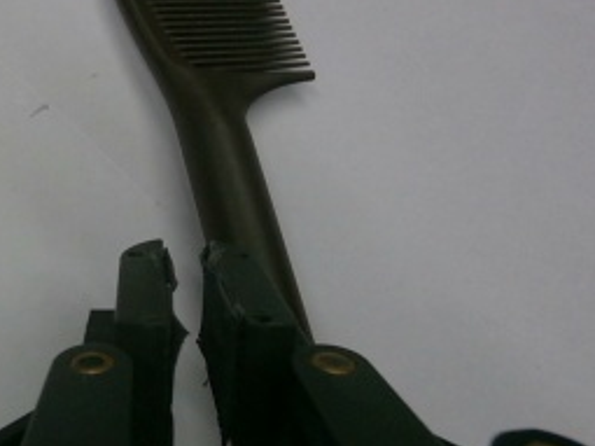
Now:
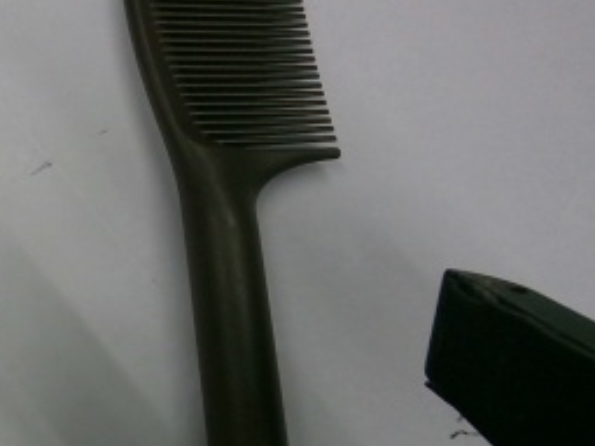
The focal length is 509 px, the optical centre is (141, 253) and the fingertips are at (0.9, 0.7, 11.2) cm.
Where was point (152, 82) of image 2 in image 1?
[137, 24]
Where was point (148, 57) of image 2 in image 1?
[131, 3]
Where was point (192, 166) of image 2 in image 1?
[181, 87]
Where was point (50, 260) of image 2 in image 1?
[55, 190]
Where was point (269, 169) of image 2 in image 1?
[253, 89]
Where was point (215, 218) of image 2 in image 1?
[208, 126]
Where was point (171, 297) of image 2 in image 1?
[176, 216]
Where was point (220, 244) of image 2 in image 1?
[215, 145]
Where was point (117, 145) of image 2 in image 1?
[109, 87]
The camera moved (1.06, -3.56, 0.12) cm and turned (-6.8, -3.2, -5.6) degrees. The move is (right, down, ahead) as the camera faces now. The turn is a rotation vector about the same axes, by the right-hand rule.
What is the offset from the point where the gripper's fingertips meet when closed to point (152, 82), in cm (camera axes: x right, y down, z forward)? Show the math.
Match in image 1: (137, 24)
Lens distortion: small
With the camera's turn undone = (137, 24) rotated by (6.8, 3.2, 5.6) degrees = (193, -52)
Disparity in y = -52 − 82 = -134 px
Pixels from centre = -52 − 253 = -305 px
Depth = (focal length × move down − pixels from centre × move ahead) / disparity = (509 × (-3.56) − (-305) × 0.12) / (-134) = (-1812.04 − (-36.6)) / (-134) = -1775.44 / (-134) = 13.2 cm
Right of the camera = (x − centre x) × depth / focal length = (152 − 141) × 13.2 / 509 = 0.3 cm
Down from the camera = (y − centre y) × depth / focal length = (82 − 253) × 13.2 / 509 = -4.4 cm
From the fingertips = (right, down, depth) − fingertips = (0.3, -4.4, 13.2) − (0.9, 0.7, 11.2) = (-0.6, -5.1, 2.0) cm
Between the fingers? no
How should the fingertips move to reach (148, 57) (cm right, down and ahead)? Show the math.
Match in image 1: (131, 3)
Lens distortion: small
With the camera's turn undone = (131, 3) rotated by (6.8, 3.2, 5.6) degrees = (189, -76)
Disparity in y = -76 − 57 = -133 px
Pixels from centre = -76 − 253 = -329 px
Depth = (focal length × move down − pixels from centre × move ahead) / disparity = (509 × (-3.56) − (-329) × 0.12) / (-133) = (-1812.04 − (-39.48)) / (-133) = -1772.56 / (-133) = 13.3 cm
Right of the camera = (x − centre x) × depth / focal length = (148 − 141) × 13.3 / 509 = 0.2 cm
Down from the camera = (y − centre y) × depth / focal length = (57 − 253) × 13.3 / 509 = -5.1 cm
From the fingertips = (right, down, depth) − fingertips = (0.2, -5.1, 13.3) − (0.9, 0.7, 11.2) = (-0.7, -5.8, 2.1) cm
Between the fingers? no
